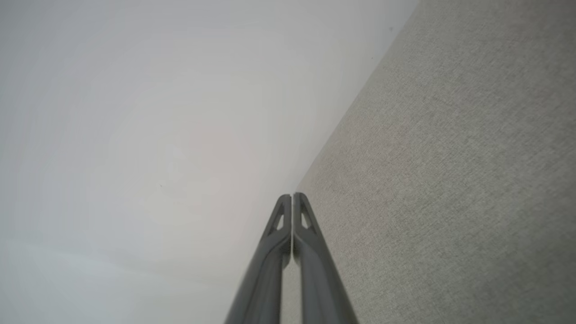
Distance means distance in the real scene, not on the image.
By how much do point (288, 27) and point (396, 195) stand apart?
1.435 feet

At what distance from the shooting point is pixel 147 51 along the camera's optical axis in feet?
1.500

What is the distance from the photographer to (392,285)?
0.180 m

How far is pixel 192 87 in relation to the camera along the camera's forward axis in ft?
1.574

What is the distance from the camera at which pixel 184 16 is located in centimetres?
41.9

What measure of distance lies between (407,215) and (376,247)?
0.042 meters

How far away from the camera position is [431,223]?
16.9 cm

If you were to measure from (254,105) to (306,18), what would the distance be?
0.217 metres

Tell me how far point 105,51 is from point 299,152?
1.619 feet

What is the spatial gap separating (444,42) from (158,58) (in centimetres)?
50.1

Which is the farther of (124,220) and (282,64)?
(124,220)

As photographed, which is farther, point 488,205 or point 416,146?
point 416,146

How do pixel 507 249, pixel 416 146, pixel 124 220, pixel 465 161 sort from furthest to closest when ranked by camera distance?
pixel 124 220 → pixel 416 146 → pixel 465 161 → pixel 507 249

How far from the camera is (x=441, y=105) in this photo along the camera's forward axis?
199mm

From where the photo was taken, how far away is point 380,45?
0.512 m

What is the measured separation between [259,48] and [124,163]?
45.4 cm

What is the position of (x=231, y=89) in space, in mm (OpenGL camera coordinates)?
(-125, 158, -493)

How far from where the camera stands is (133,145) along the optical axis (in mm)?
546

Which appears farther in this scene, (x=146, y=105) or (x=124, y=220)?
(x=124, y=220)

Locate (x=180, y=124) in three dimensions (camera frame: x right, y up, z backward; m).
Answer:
(-0.248, 0.085, -0.515)

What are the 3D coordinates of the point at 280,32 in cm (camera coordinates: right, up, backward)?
(-1.5, 28.2, -48.7)

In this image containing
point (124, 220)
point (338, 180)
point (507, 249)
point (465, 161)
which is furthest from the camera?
point (124, 220)

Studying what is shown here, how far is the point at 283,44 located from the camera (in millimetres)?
495
